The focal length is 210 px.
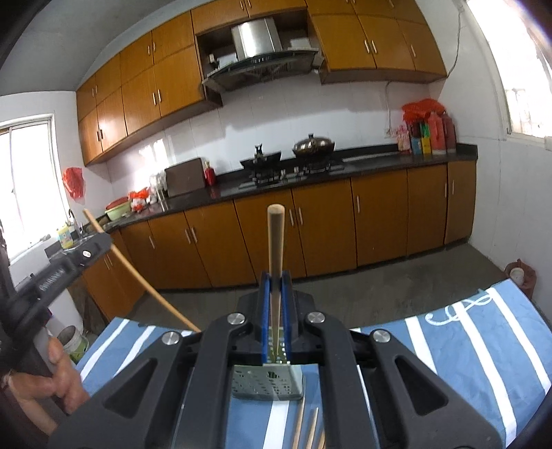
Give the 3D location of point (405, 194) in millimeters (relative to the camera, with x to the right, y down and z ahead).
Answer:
(892, -212, 1241)

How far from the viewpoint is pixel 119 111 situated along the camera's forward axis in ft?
4.37

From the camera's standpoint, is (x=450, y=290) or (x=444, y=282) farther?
(x=444, y=282)

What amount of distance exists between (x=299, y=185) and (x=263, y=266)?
63.4 centimetres

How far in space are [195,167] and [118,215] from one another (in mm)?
988

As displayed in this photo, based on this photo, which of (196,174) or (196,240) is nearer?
(196,240)

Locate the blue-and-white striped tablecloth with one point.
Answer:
(483, 332)

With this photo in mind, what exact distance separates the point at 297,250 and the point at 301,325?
1.40 metres

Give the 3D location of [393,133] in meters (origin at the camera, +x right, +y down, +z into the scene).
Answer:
(1.080, -0.841, 1.588)

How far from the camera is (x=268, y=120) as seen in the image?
1.67 meters

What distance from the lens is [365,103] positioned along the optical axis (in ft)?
5.02

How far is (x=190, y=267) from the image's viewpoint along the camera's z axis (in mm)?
1593

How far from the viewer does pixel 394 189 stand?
1.24 meters

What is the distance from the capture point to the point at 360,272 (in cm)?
151.1

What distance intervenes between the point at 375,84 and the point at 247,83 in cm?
113.8

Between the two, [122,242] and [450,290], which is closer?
[450,290]

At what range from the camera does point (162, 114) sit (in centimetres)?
134.3

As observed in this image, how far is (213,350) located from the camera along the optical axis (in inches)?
2.37
